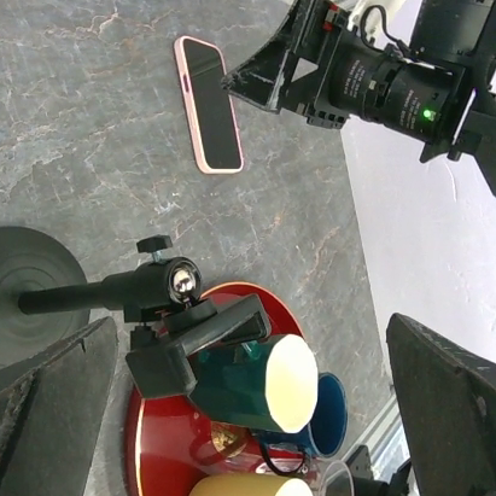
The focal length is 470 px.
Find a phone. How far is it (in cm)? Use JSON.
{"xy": [199, 60], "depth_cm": 53.6}
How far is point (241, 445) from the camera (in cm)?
51.8
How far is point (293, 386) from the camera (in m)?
0.413
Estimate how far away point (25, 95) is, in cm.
36.7
